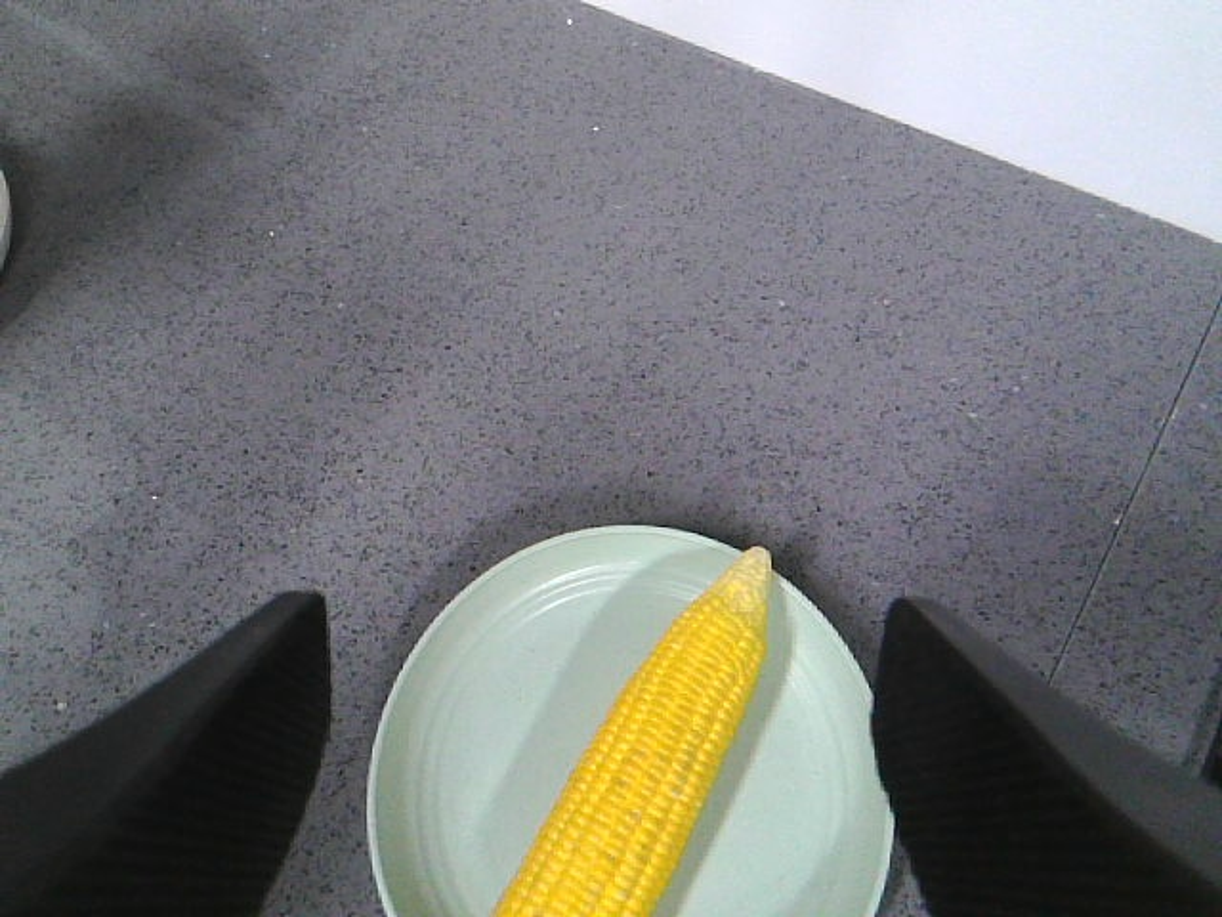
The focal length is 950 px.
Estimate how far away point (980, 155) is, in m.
0.51
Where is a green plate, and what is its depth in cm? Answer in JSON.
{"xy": [506, 686], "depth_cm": 39.1}
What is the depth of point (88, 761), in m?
0.08
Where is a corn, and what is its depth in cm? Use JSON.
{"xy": [604, 854], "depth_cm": 31.9}
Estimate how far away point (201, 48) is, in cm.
60.1
